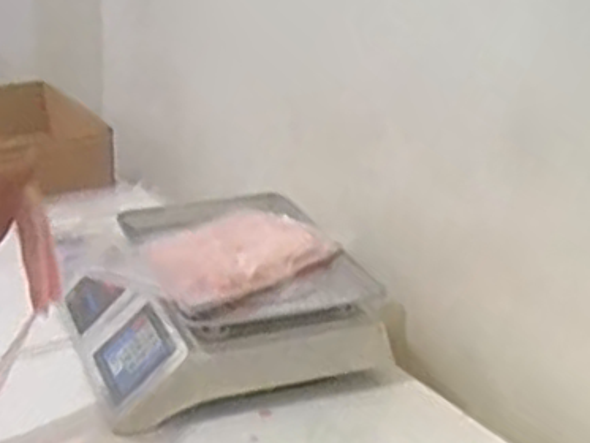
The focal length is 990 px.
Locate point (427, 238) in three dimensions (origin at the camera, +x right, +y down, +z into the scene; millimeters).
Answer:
(166, 21, 1255)

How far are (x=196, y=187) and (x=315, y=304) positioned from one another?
70.3 cm

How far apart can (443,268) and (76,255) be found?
524 mm

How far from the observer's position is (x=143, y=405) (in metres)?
1.027

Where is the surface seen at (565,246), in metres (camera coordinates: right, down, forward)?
(0.283, 0.026, 1.057)

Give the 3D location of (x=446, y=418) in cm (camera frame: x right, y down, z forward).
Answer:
(15.9, 20.7, 104.1)

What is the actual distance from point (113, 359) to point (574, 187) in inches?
20.83

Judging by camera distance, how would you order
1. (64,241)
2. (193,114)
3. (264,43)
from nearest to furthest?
(64,241) → (264,43) → (193,114)

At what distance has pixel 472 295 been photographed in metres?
1.215

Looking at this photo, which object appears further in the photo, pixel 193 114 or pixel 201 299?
pixel 193 114

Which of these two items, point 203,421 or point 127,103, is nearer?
point 203,421

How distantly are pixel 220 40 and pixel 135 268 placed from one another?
0.709 m

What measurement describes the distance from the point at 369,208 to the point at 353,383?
328 mm

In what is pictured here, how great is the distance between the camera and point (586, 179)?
1.025m

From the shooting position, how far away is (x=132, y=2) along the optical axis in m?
1.980

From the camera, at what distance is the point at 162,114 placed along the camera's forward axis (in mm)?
1905

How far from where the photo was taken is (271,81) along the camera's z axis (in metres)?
1.609

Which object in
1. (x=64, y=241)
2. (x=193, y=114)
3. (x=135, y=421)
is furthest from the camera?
(x=193, y=114)

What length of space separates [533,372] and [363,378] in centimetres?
20.3

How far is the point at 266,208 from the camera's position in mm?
1279

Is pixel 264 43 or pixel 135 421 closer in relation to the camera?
pixel 135 421

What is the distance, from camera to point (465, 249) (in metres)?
1.209

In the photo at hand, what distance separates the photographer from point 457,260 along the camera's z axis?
1.223 m
